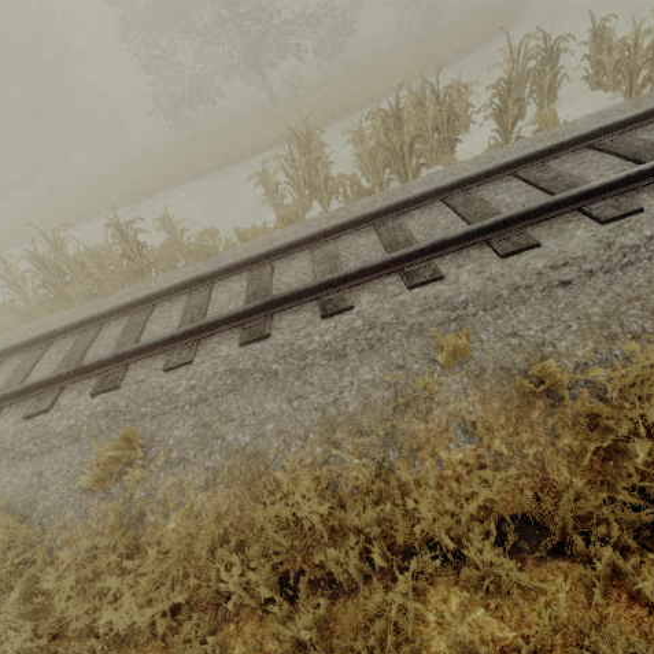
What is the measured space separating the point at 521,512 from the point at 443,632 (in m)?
1.00

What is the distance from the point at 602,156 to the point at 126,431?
21.4ft

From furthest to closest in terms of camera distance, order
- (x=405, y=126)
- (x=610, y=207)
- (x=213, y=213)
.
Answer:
(x=213, y=213) > (x=405, y=126) > (x=610, y=207)

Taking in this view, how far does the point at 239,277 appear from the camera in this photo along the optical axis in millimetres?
6615

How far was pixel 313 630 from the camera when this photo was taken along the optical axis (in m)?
2.82

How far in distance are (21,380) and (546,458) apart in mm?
6694

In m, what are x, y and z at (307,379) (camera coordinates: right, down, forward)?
(-0.21, 0.52, 4.39)

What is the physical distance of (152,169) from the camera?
889 inches

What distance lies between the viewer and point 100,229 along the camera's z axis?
57.4 ft

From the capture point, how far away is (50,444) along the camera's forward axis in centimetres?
485

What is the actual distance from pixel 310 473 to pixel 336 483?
232mm

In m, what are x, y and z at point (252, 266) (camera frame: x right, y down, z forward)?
(-1.14, -0.91, 6.57)

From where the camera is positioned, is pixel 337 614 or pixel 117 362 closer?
pixel 337 614

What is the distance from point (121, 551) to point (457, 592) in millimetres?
2650

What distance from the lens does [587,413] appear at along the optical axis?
3.30 metres

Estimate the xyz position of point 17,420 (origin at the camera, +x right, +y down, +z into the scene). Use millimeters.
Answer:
(-3965, 1189, 5310)

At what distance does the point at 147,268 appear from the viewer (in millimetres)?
9327

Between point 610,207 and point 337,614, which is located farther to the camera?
point 610,207

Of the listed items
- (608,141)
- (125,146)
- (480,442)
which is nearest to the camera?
(480,442)

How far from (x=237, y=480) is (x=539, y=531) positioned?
7.66 feet

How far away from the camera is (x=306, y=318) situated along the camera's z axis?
16.5 feet

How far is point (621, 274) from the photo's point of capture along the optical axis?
4.18 m

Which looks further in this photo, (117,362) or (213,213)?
(213,213)
